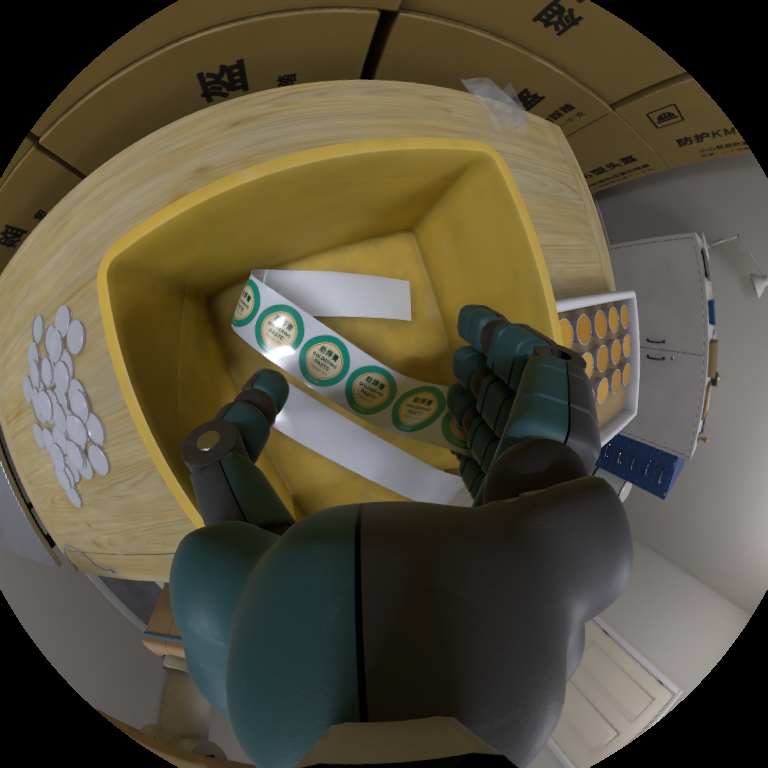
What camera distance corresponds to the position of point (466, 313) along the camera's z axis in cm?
14.3

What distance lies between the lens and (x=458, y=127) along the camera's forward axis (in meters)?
0.283

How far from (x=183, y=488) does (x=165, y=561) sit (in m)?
0.420

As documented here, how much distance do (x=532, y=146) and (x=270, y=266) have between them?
0.567m

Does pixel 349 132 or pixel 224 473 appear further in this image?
pixel 349 132

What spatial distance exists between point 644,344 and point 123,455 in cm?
201.8

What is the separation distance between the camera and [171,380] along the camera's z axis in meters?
0.149

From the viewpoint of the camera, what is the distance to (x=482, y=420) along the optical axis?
0.144 metres

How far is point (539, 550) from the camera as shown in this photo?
0.091 ft

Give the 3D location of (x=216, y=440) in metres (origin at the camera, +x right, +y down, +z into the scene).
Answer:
(-0.076, 0.026, 0.101)

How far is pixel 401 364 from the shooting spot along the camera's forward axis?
326 millimetres

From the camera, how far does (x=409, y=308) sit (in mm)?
303

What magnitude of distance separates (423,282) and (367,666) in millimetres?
342

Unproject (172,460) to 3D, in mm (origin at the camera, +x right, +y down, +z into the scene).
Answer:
(-132, 48, 122)

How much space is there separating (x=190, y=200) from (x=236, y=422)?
13.1cm

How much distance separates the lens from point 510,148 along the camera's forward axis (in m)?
0.310

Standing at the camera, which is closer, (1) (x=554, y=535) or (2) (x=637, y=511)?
(1) (x=554, y=535)

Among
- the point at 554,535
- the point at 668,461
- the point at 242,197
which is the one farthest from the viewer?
the point at 668,461

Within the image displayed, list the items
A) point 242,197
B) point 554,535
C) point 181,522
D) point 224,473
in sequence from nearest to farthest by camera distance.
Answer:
point 554,535
point 224,473
point 242,197
point 181,522

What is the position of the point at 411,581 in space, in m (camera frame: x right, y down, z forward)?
(0.003, 0.021, 0.022)

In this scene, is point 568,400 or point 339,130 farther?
point 339,130

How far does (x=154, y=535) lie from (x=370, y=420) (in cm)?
45.4

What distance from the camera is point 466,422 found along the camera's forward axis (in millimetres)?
158
